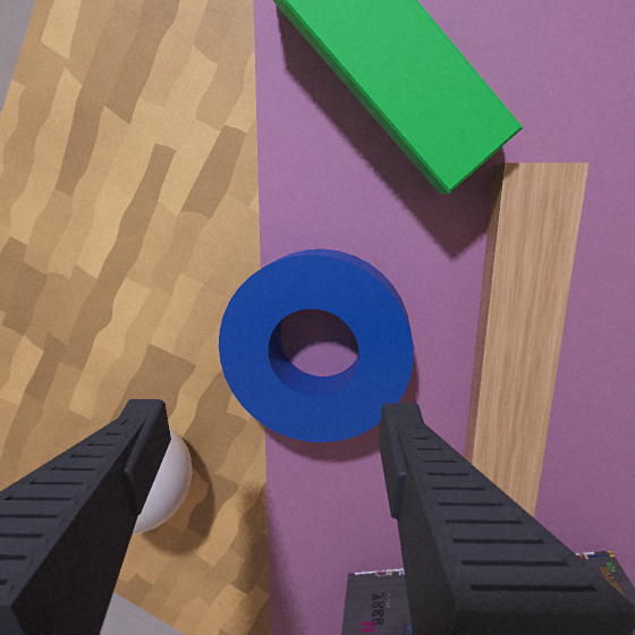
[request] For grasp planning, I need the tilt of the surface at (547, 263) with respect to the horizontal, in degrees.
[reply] 0°
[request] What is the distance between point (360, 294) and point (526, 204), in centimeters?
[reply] 5.8 centimetres
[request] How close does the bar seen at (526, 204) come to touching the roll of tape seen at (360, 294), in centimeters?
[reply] 2.3 centimetres
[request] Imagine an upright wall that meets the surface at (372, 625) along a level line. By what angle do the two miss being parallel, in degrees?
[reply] 0°
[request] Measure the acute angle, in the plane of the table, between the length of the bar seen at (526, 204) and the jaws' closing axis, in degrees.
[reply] 90°
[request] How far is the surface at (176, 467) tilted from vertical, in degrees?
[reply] 10°
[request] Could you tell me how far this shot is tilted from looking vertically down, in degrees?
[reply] 17°
